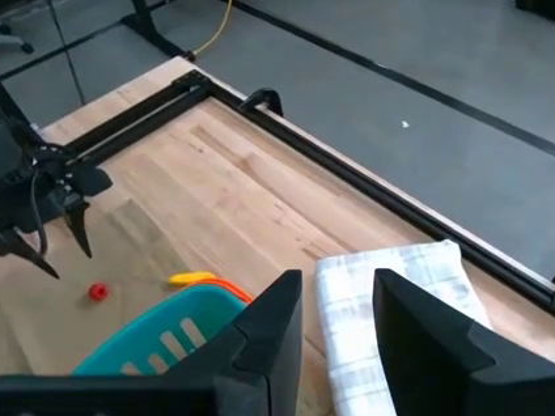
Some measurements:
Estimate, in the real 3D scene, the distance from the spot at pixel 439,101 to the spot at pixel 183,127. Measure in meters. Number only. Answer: 1.82
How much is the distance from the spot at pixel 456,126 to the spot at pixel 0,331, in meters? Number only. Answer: 2.08
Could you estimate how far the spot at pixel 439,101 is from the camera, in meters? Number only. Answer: 2.26
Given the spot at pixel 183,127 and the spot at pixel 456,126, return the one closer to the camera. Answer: spot at pixel 183,127
